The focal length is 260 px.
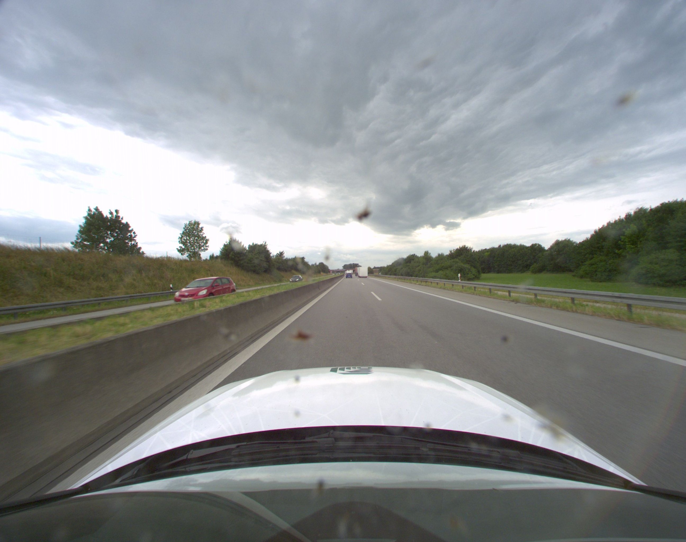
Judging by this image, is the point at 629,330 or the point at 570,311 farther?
the point at 570,311

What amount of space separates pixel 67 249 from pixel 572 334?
36.1 metres

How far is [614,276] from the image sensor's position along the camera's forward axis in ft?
162

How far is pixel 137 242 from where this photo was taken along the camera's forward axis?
32642mm

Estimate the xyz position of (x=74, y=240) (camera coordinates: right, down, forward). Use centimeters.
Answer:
(-3120, -324, 2926)

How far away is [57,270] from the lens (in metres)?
20.0

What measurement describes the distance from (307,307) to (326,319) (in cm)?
310

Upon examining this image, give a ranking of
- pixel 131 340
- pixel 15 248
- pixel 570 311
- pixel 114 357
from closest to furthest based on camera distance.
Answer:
pixel 114 357
pixel 131 340
pixel 570 311
pixel 15 248

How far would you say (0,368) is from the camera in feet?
6.43

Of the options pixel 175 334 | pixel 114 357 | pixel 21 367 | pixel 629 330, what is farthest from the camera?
pixel 629 330

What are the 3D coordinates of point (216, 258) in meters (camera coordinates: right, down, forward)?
(-29.65, -2.48, 58.01)

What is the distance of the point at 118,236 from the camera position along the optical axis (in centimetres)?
3064

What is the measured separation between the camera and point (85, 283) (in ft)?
69.1

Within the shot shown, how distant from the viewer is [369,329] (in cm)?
676

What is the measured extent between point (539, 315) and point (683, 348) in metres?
3.66

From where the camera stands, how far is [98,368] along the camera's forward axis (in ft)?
8.76

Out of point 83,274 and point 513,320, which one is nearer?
point 513,320

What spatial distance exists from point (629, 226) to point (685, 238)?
1986 centimetres

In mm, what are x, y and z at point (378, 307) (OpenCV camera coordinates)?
(1313, 1598, 11042)

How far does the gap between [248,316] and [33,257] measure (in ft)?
81.6

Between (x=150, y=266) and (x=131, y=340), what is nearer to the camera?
(x=131, y=340)

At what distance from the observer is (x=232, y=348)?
200 inches

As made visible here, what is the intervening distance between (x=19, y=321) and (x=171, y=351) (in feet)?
49.6
